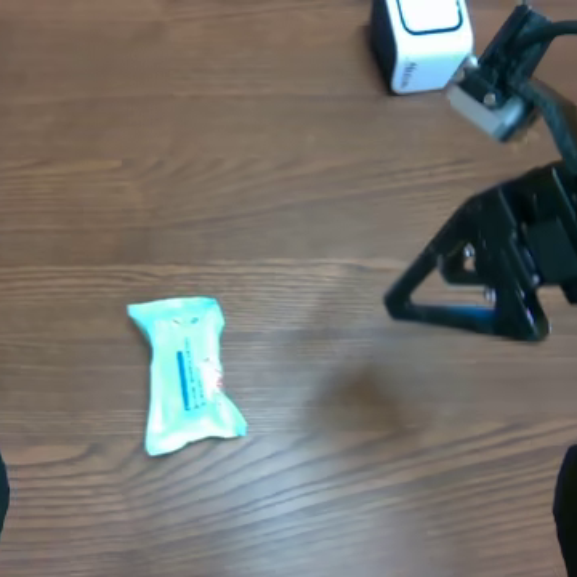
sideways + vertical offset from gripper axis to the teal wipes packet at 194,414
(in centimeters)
It's 6.0 cm left and 19.0 cm down.
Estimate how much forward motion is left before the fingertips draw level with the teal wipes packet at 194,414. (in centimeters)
About 24.7 cm, forward only.
